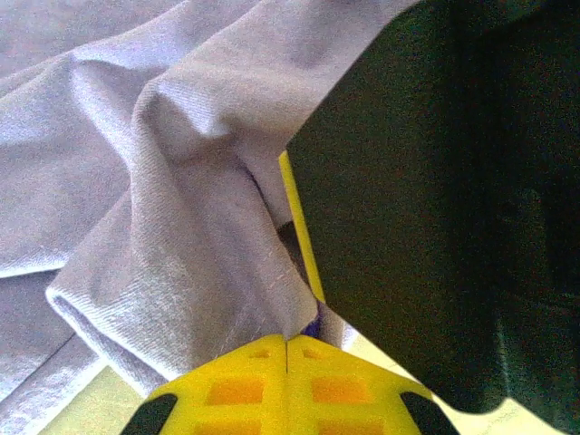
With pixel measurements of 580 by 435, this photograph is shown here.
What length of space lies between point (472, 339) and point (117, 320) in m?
0.072

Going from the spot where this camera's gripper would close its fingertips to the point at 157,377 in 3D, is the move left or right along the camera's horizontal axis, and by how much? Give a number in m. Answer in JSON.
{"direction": "left", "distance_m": 0.034}

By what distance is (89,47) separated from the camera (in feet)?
0.415

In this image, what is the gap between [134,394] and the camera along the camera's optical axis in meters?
0.132

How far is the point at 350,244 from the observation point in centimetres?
6.4

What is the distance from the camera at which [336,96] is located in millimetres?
54

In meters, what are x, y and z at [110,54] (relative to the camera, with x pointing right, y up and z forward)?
(-0.064, 0.060, 0.128)

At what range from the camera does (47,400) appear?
114 millimetres

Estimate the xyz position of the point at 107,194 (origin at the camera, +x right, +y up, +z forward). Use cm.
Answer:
(-6.2, 0.9, 12.4)

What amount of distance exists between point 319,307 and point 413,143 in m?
0.060

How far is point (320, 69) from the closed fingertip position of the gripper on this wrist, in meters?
0.080

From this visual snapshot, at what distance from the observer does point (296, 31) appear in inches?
4.30

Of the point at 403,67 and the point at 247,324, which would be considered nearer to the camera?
the point at 403,67

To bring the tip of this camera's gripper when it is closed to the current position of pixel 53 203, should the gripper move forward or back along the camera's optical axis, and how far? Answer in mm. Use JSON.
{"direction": "forward", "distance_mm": 24}

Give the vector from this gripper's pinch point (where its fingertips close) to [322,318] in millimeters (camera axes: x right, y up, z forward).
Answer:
(9, 9, 1)

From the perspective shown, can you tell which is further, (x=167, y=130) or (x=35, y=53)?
(x=35, y=53)

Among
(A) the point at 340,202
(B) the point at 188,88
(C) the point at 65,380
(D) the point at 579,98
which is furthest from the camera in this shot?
(C) the point at 65,380

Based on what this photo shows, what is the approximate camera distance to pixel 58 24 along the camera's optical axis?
0.449ft

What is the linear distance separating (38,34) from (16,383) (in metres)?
0.124

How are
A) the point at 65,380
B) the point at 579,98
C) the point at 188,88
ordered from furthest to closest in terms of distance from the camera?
the point at 65,380 > the point at 188,88 > the point at 579,98

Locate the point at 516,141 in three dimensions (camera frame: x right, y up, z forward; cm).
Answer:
(2.8, 0.9, 4.3)

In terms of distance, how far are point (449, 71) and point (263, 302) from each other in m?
0.066

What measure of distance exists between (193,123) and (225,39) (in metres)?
0.031

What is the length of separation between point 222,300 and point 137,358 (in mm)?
28

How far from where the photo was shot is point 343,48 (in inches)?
4.38

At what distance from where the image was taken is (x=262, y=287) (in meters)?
0.090

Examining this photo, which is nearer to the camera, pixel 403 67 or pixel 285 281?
pixel 403 67
